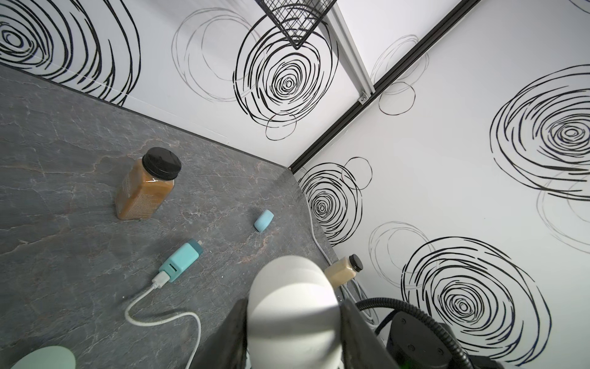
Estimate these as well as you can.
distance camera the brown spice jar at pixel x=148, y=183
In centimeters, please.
25.9 cm
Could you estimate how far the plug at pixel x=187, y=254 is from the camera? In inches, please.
11.2 in
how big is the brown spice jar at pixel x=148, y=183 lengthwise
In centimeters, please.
11.0 cm
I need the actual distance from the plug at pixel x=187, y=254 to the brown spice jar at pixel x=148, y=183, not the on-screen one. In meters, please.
0.101 m
